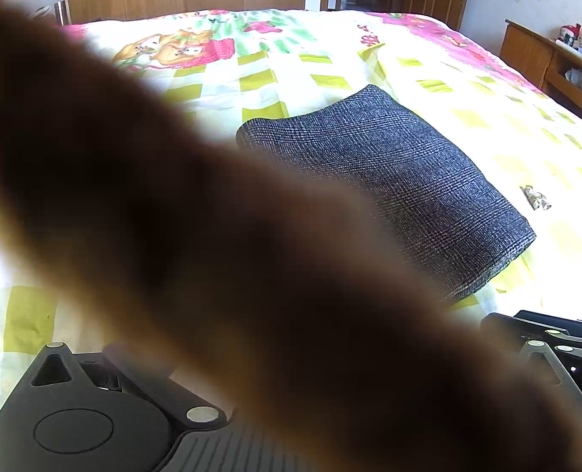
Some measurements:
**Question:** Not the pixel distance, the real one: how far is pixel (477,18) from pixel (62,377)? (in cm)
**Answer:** I get 271.9 centimeters.

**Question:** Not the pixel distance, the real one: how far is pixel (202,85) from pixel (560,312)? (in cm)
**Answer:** I get 52.1 centimeters.

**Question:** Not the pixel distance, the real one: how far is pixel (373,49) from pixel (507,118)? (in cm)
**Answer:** I get 26.4 centimeters.

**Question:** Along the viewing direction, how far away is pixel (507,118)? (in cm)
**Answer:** The depth is 40.7 centimeters.

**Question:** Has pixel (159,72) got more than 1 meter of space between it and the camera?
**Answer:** No

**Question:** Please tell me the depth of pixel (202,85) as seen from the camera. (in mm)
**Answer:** The depth is 419 millimeters.

